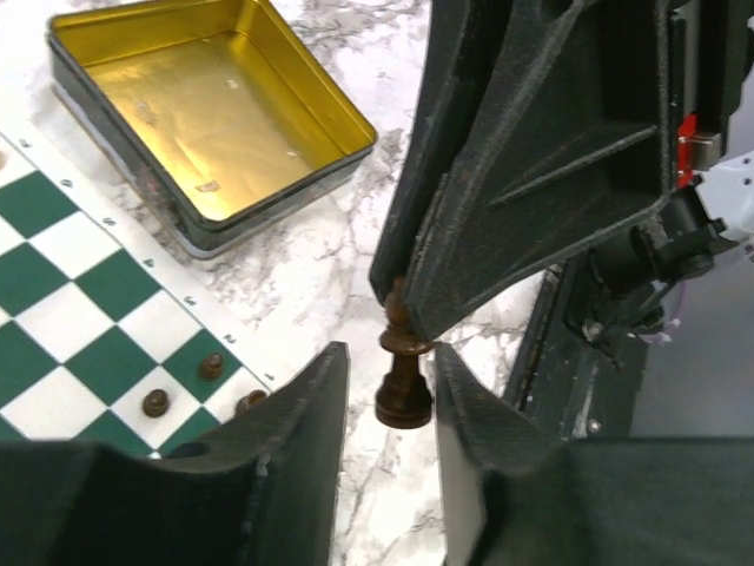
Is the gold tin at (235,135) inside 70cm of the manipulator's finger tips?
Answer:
yes
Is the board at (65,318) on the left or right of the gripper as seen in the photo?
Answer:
left
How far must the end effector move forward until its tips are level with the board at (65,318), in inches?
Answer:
about 4.1in
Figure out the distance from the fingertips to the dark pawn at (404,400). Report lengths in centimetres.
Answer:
about 1.5cm
